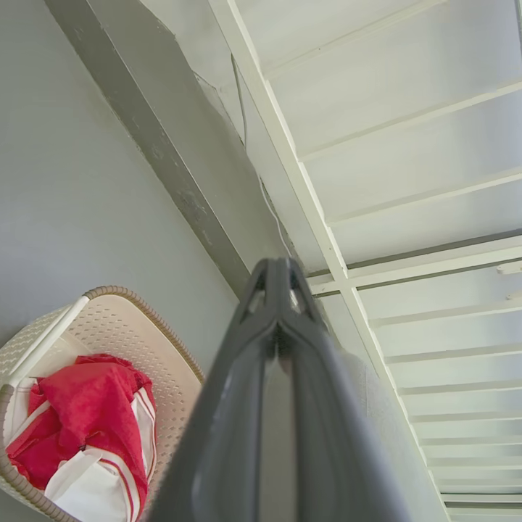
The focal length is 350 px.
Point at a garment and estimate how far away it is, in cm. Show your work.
Location: (82, 446)
Opposite edges: (28, 411), (154, 460)
Size in the image = sqrt((154 - 28)^2 + (460 - 411)^2) = 135 px
Physical size: about 17.4 cm
Distance from the camera = focal length * physical size / size in the image = 350 * 17.4 / 135 = 45.1 cm
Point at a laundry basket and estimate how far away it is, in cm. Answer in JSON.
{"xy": [108, 325], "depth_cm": 48.9}
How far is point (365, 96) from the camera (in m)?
0.882
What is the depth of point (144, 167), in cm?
73.1
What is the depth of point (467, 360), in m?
1.136
